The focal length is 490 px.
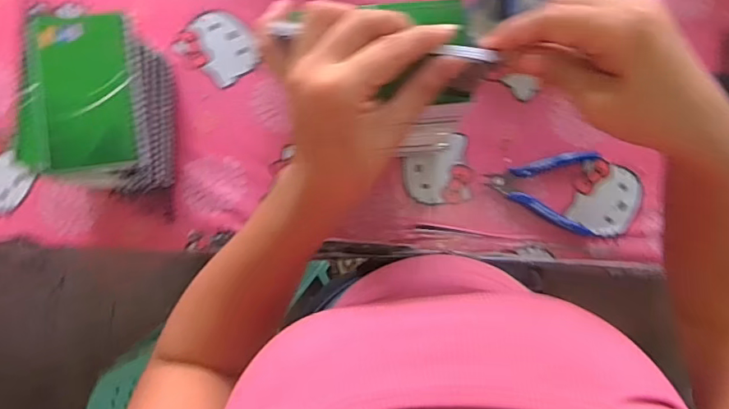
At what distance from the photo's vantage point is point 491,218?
515 millimetres

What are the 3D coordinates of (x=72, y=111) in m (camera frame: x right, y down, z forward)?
(-0.244, -0.078, 0.428)

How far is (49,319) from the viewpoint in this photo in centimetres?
146.2

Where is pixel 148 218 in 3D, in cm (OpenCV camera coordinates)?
(-22.5, 1.4, 53.0)

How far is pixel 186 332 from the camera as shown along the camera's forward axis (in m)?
0.352

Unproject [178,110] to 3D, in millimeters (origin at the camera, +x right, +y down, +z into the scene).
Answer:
(-197, -100, 537)

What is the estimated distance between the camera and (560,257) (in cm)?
51.1

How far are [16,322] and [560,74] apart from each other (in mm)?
1680

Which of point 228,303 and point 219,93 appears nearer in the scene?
point 228,303

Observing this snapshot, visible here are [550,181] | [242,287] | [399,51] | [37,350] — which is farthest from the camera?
[37,350]

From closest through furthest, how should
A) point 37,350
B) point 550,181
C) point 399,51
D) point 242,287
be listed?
point 399,51 → point 242,287 → point 550,181 → point 37,350

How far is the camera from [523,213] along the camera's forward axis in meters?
0.515

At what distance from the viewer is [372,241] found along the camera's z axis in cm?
51.5

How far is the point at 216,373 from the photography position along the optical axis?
34.2cm

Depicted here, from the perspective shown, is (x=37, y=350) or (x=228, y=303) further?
(x=37, y=350)

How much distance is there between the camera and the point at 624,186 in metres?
0.508

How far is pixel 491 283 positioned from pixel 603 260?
0.207 m

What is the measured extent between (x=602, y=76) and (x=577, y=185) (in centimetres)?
28.7

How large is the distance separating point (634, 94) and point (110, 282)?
5.116 ft

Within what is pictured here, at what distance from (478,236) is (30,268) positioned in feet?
4.541

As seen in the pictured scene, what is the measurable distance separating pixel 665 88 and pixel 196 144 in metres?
0.440

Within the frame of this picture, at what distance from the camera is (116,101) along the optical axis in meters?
0.430

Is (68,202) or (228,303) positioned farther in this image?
(68,202)
